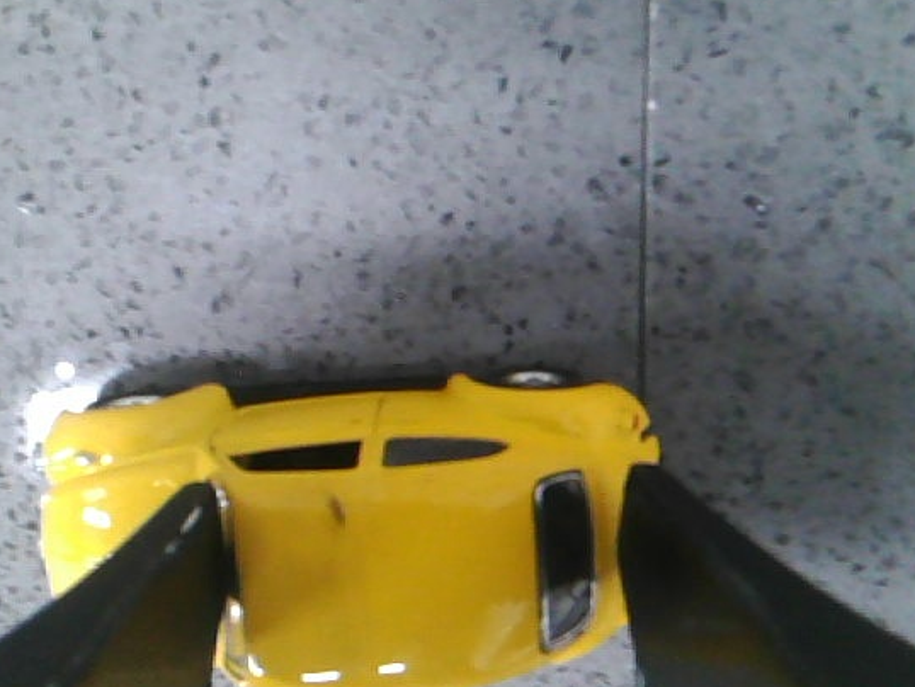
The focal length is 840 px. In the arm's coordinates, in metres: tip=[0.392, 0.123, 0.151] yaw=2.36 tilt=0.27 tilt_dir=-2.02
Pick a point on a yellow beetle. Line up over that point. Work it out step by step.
Yellow beetle: pixel (422, 534)
Spot straight below the gripper: (436, 540)
Gap right in the image: about -0.001 m
Gap up in the image: about 0.001 m
Image right, in the arm's axes = (cos(yaw), sin(yaw)) = (cos(2.36), sin(2.36)) = (-0.710, 0.704)
Image up, in the arm's axes = (-sin(yaw), cos(yaw)) = (-0.704, -0.710)
Move = gap right * image right + gap up * image up = -0.001 * (-0.710, 0.704) + 0.001 * (-0.704, -0.710) = (0.000, -0.001) m
Goal = tip + move = (0.392, 0.123) + (0.000, -0.001) = (0.392, 0.122) m
Distance to move = sqrt(0.000^2 + (-0.001)^2) = 0.001 m
Lined up to begin with (within 0.02 m)? 0.001 < 0.02, so yes
